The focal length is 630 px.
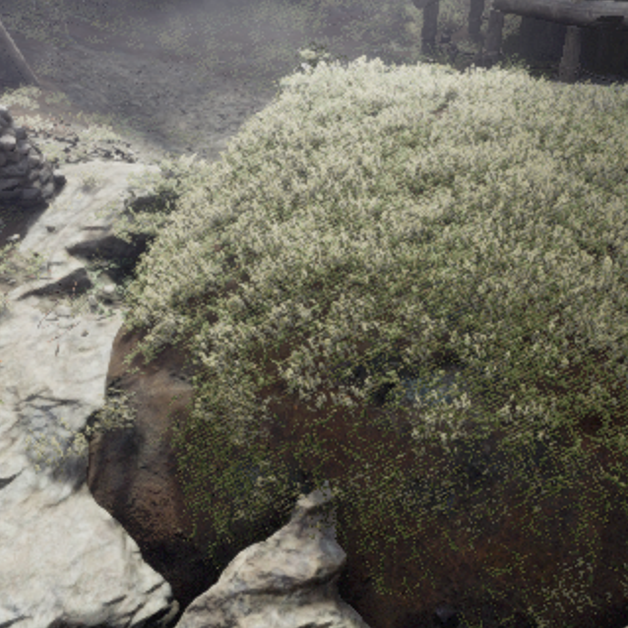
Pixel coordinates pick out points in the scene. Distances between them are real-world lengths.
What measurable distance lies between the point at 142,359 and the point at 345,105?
422cm

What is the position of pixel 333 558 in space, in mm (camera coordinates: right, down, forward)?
(207, 2005, 5355)

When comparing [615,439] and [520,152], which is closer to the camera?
[615,439]

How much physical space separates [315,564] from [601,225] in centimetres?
425

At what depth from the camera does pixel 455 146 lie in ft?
24.3

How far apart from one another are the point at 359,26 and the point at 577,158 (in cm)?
1450

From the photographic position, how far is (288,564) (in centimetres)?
527

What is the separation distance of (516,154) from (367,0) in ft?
51.5

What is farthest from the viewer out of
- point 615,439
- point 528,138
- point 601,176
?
point 528,138

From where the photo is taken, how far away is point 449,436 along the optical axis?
5.32 metres

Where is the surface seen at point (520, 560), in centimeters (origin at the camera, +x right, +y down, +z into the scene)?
(168, 197, 493)

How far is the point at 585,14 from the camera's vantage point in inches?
522

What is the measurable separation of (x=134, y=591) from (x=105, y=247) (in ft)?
15.9

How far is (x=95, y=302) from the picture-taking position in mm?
8283

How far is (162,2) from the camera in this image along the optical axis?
20890 millimetres

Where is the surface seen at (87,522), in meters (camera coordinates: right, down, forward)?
(-1.93, 1.83, 6.11)

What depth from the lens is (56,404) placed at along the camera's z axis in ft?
22.6

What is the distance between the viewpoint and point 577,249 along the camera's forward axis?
5784 mm

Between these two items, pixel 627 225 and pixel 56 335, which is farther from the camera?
pixel 56 335

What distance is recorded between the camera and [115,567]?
576 centimetres

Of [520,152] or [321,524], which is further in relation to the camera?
[520,152]

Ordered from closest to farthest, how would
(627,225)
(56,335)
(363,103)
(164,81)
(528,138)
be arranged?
(627,225)
(528,138)
(56,335)
(363,103)
(164,81)

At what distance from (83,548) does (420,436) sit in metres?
3.01
